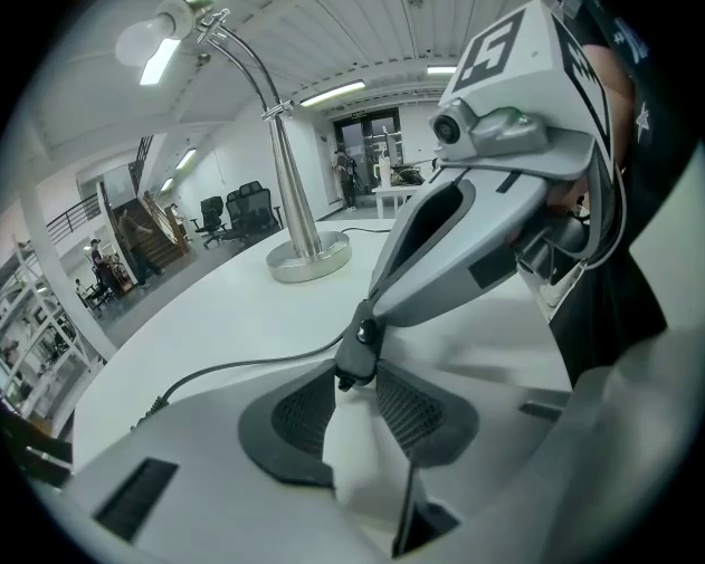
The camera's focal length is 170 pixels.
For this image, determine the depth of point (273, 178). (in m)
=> Depth: 2.69 meters.
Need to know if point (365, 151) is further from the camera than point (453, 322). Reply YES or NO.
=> YES.
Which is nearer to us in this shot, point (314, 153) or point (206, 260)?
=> I'd say point (206, 260).
